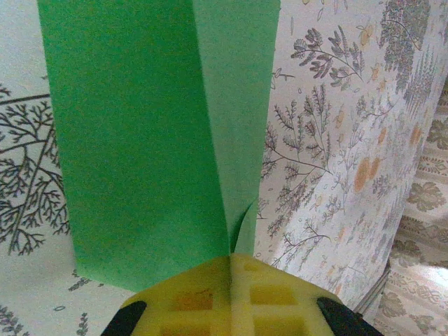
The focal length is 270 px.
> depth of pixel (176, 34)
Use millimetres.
87 mm
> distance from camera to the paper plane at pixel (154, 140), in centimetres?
9.3 cm
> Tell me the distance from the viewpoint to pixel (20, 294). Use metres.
0.081 m
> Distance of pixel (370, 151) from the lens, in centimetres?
29.1 cm
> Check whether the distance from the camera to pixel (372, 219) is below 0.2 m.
no
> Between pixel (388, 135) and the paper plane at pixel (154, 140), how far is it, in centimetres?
31.8 cm
